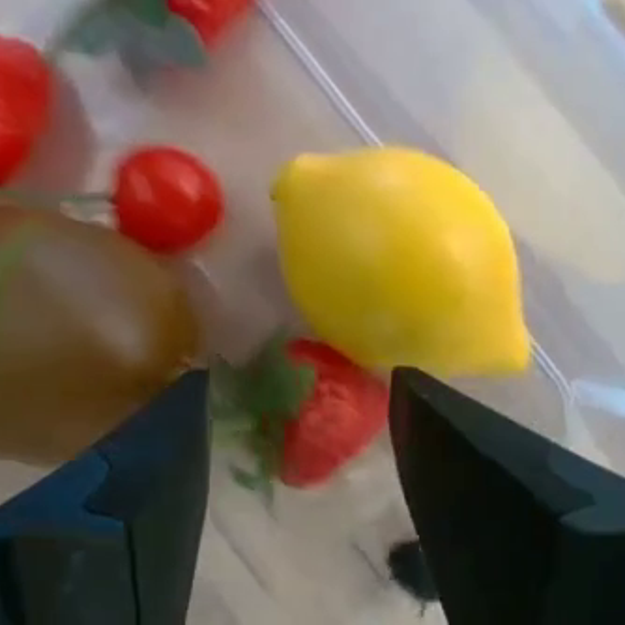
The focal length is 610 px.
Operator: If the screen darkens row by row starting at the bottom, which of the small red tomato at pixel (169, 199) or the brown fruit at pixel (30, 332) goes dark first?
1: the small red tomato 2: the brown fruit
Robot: 2
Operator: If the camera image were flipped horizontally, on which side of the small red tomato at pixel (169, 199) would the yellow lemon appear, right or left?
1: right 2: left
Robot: 2
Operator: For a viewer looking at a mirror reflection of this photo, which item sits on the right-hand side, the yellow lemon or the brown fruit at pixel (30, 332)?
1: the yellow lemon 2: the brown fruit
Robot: 2
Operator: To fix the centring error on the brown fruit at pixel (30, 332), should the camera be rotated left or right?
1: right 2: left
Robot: 2
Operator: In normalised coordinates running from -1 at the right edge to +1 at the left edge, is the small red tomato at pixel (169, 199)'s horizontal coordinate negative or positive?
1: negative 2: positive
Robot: 2
